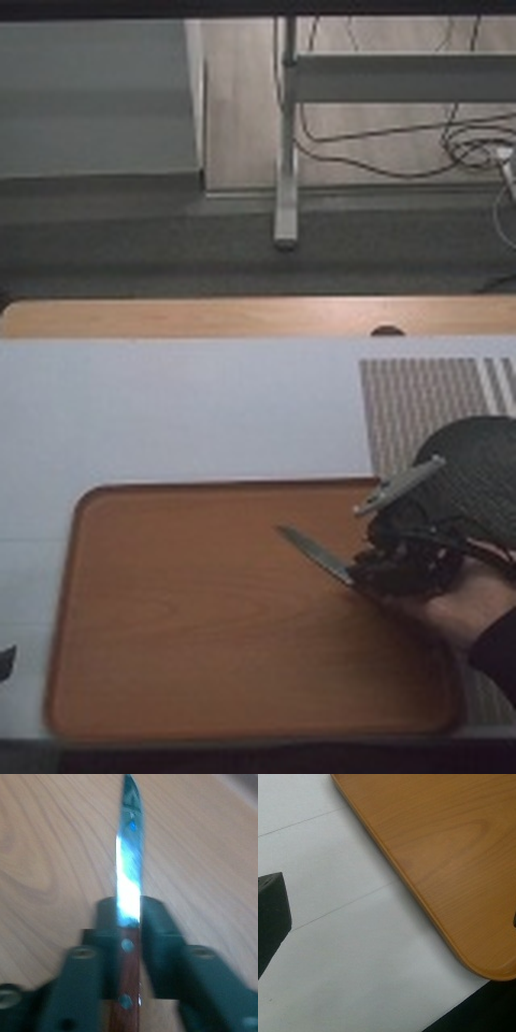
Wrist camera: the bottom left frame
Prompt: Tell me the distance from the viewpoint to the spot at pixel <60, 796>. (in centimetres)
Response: 15.3 centimetres

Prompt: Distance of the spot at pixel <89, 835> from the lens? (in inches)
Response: 5.8 inches

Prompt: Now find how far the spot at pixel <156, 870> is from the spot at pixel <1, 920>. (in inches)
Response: 3.9 inches

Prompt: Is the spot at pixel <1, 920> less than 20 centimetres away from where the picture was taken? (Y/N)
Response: Y

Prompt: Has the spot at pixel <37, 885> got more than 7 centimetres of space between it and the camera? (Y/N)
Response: Y

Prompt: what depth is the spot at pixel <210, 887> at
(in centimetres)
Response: 14.0 centimetres

